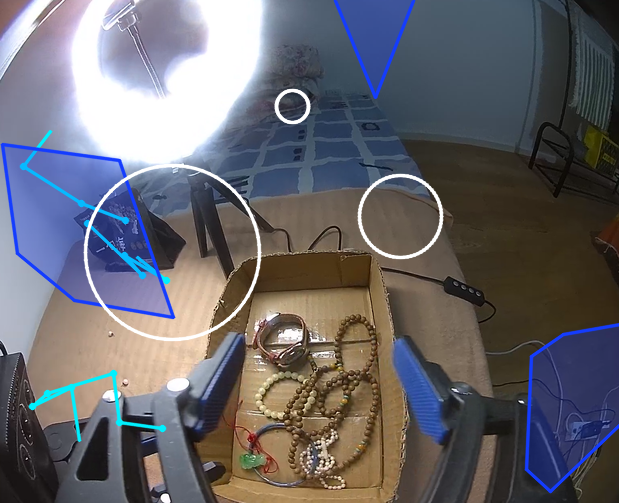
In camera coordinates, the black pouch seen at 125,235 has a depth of 37.6 centimetres.
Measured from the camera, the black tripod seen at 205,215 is 30.0 centimetres away.
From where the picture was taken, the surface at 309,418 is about 21.0 centimetres away.
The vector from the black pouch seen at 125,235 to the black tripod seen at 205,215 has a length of 22.9 centimetres.
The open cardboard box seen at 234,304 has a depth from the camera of 28.4 centimetres.
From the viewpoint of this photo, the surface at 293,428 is 19.6 centimetres away.
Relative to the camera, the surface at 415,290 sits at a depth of 30.8 centimetres.
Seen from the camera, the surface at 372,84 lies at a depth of 118.1 centimetres.
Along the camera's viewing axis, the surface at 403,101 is 123.3 centimetres out.
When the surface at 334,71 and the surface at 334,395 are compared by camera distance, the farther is the surface at 334,71.
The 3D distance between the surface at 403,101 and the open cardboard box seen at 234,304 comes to 151.1 centimetres.
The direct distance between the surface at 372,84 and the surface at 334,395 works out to 151.9 centimetres.
